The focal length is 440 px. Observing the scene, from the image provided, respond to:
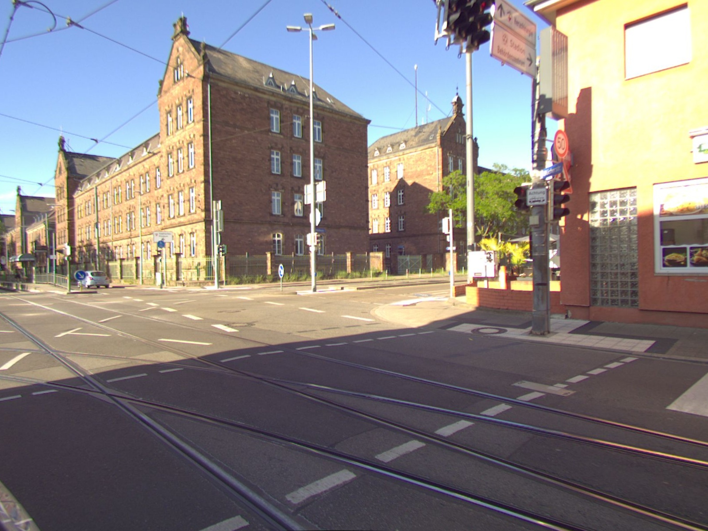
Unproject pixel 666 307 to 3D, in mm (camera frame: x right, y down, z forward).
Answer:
(6454, 853, 9397)

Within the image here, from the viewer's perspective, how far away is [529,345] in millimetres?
8776

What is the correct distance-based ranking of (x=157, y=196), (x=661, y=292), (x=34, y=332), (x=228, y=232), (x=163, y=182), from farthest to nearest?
(x=157, y=196) > (x=163, y=182) > (x=228, y=232) > (x=34, y=332) > (x=661, y=292)

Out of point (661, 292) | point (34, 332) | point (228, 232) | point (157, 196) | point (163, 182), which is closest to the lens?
point (661, 292)

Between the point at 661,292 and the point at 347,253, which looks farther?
the point at 347,253

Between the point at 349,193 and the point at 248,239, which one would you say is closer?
the point at 248,239

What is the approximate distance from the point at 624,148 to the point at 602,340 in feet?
13.9

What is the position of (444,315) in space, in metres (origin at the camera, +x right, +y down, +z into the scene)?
(2.56, 1.38, 12.66)

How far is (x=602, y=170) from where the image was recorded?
33.5 ft

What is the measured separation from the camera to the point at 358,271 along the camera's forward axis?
48.7m

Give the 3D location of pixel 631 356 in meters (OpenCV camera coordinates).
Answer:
(4.55, 1.45, 7.44)

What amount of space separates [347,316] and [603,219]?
736 cm

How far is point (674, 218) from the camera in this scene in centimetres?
934

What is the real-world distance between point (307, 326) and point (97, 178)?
65.8 m

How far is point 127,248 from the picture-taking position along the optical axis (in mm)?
54342

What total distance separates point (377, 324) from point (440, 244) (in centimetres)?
5008

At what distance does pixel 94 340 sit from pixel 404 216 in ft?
190

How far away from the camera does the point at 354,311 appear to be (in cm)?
1563

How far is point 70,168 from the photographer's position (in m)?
74.7

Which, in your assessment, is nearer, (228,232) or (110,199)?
(228,232)

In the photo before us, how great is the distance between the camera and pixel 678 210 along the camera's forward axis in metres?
9.29

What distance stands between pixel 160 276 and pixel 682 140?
32720 mm

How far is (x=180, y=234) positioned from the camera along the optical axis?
39455 millimetres
